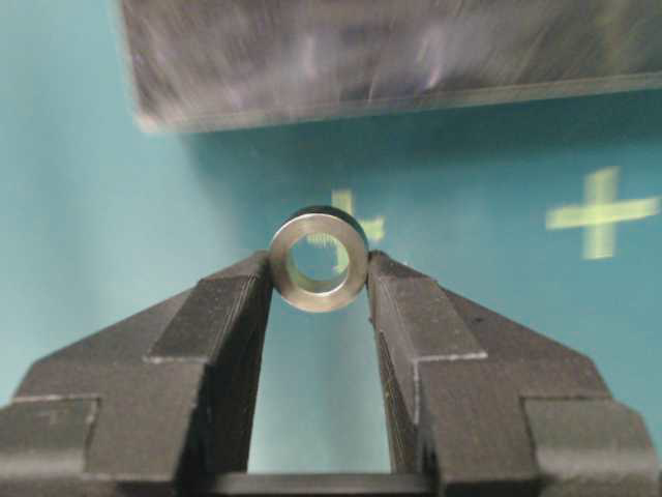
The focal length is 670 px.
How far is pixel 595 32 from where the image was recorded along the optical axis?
0.158 metres

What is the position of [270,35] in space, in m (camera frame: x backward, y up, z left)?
(-0.163, 0.054, 0.014)

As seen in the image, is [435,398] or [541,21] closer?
[435,398]

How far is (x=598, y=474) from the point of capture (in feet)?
0.251

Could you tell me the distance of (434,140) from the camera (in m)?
0.194

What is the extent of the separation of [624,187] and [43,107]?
0.172m

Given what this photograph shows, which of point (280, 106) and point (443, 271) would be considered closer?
point (280, 106)

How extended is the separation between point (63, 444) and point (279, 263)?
7.8cm

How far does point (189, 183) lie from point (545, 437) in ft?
0.486

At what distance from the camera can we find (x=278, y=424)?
0.740 ft

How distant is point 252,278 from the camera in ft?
0.430

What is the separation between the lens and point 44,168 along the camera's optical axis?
204mm

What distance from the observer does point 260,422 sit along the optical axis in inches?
8.88

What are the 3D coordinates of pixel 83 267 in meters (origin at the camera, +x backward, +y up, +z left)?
(-0.214, -0.003, 0.078)

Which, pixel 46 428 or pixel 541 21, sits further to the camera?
pixel 541 21

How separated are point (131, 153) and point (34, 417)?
0.439 feet

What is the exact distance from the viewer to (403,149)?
196mm

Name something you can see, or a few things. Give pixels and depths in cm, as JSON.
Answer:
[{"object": "washer", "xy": [319, 259], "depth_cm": 20.8}, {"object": "metal plate", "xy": [340, 52], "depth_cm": 16.3}]
